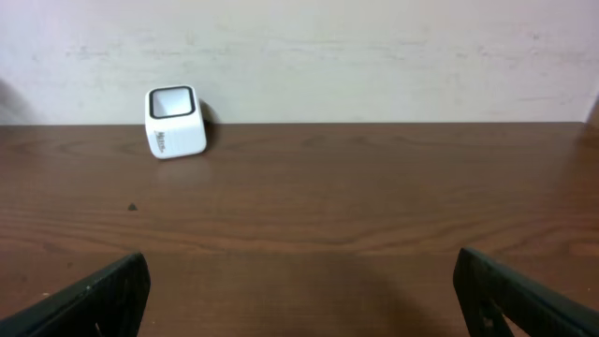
### Next: point (582, 309) or point (339, 177), which is closer to the camera? Answer in a sentence.
It looks like point (582, 309) is nearer.

### What's the camera's distance to point (76, 31)? Answer in a sentence.
Point (76, 31) sits about 53.6 cm away.

### Can you measure point (139, 237) to point (413, 119)? Tell me briefly.
Close to 50.9 cm.

